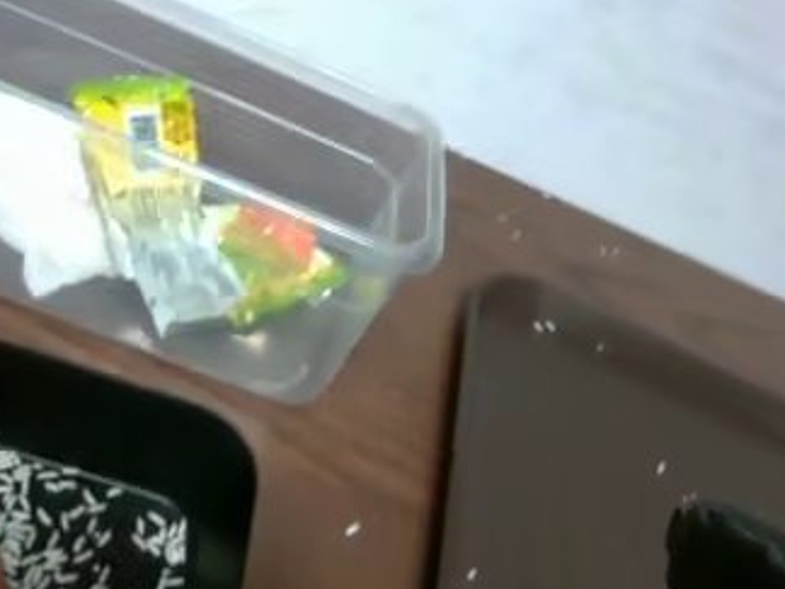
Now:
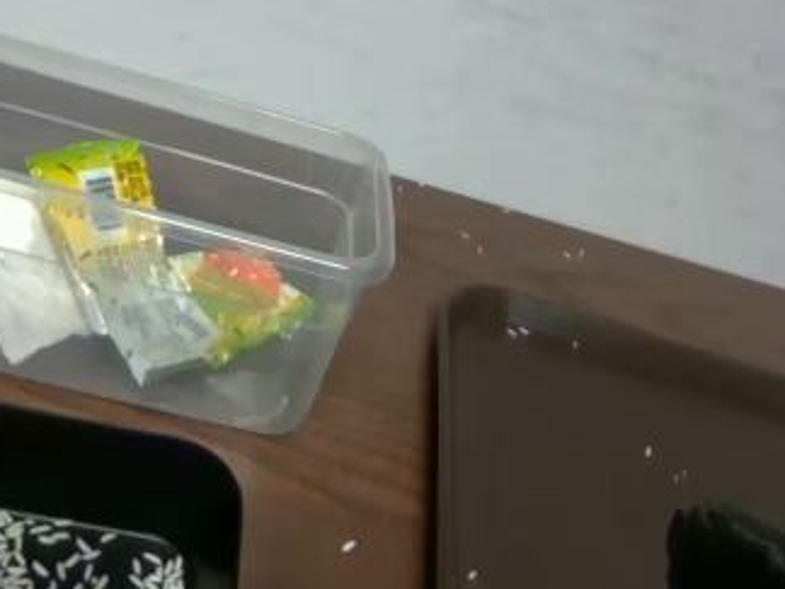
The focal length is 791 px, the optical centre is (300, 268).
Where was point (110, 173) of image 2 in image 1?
[155, 112]
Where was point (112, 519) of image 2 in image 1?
[120, 473]
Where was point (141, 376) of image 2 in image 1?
[163, 327]
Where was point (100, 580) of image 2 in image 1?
[103, 535]
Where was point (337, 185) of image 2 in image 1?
[388, 156]
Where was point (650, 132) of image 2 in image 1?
[707, 136]
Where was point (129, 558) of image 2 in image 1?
[134, 516]
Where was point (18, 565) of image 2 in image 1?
[22, 510]
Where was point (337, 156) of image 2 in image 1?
[391, 125]
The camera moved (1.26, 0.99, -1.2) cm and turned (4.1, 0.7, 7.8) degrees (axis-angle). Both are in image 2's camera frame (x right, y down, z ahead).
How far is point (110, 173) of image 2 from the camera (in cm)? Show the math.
Match in image 1: (155, 112)
Lens distortion: small
With the camera's turn undone = (155, 112) rotated by (-4.1, -0.7, -7.8) degrees = (131, 191)
Parallax in x = 131 - 110 = 21 px
Pixels from centre = 131 - 300 = -169 px
Depth = (focal length * move right - pixels from centre * move ahead) / parallax = (791 * 1.26 - (-169) * (-1.2)) / 21 = (996.66 - 202.8) / 21 = 793.86 / 21 = 37.8 cm
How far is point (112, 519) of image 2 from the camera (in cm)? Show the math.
Match in image 1: (120, 473)
Lens distortion: small
With the camera's turn undone = (120, 473) rotated by (-4.1, -0.7, -7.8) degrees = (140, 559)
Parallax in y = 559 - 519 = 40 px
Pixels from centre = 559 - 268 = 291 px
Depth = (focal length * move down - pixels from centre * move ahead) / parallax = (791 * 0.99 - 291 * (-1.2)) / 40 = (783.09 - (-349.2)) / 40 = 1132.29 / 40 = 28.3 cm
